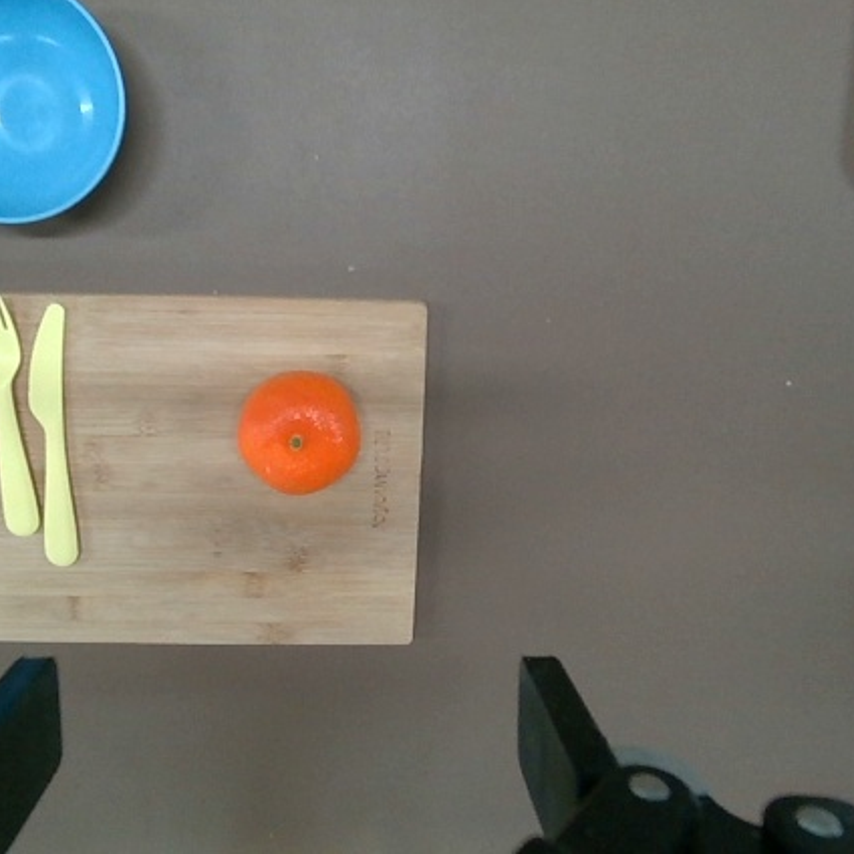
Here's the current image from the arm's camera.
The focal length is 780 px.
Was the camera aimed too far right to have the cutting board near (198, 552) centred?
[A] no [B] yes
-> B
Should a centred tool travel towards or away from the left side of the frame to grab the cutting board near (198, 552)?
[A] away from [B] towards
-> B
